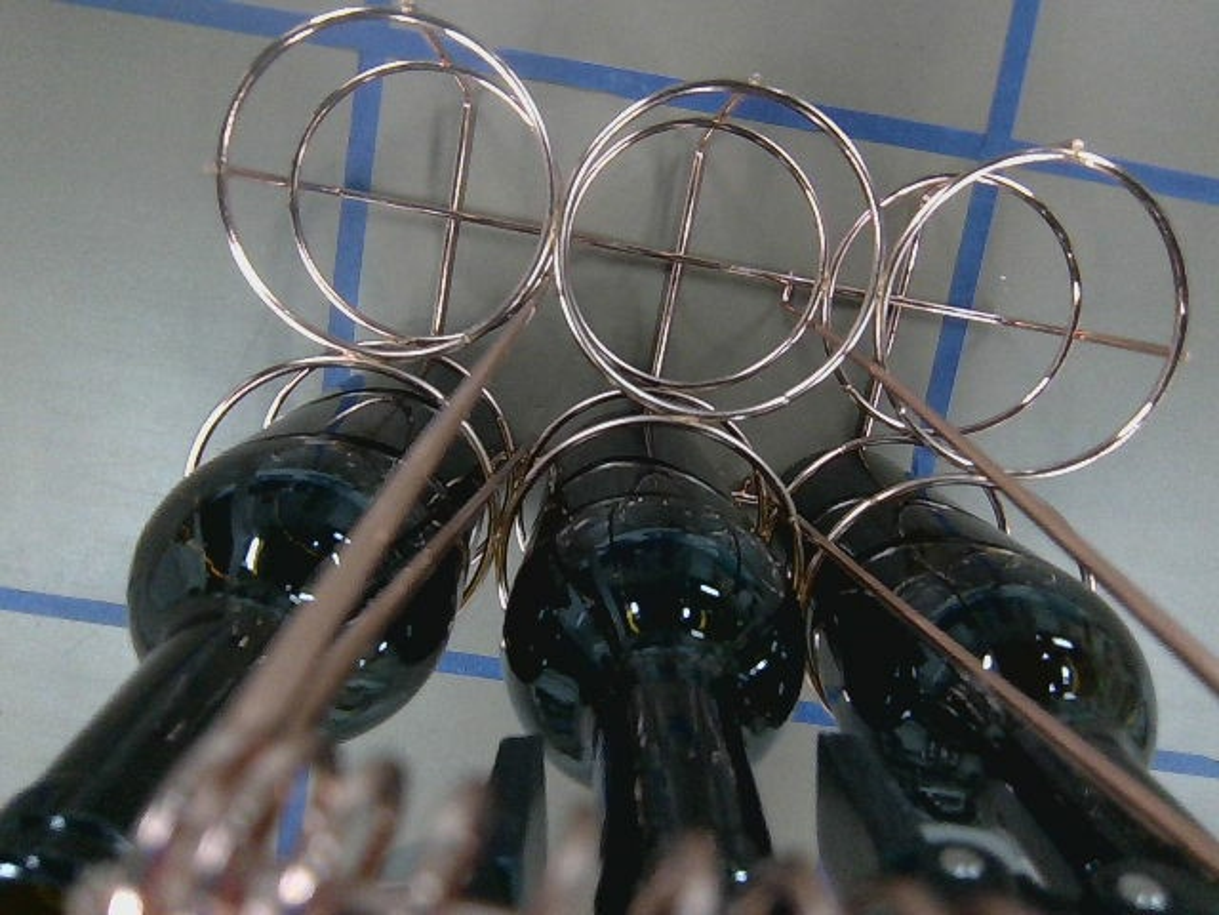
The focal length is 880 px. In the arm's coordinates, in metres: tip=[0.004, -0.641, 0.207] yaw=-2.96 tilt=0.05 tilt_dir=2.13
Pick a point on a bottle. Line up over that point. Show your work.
Bottle: pixel (654, 647)
Spot straight below the gripper: (634, 530)
Error right in the picture ~ -0.004 m
Error up in the picture ~ 0.019 m (as if seen from straight overhead; perspective puts the point's pixel below the landing spot)
Picture right, in the arm's axes = (cos(yaw), sin(yaw)) = (cos(-2.96), sin(-2.96)) = (-0.984, -0.181)
Picture up, in the arm's axes = (-sin(yaw), cos(yaw)) = (0.181, -0.984)
Move = error right * picture right + error up * picture up = -0.004 * (-0.984, -0.181) + 0.019 * (0.181, -0.984) = (0.007, -0.018) m
Goal = tip + move = (0.004, -0.641) + (0.007, -0.018) = (0.011, -0.659) m
Length of the move = sqrt(0.007**2 + (-0.018)**2) = 0.019 m
Lined up before moving (within 0.02 m)? 0.019 < 0.02, so yes
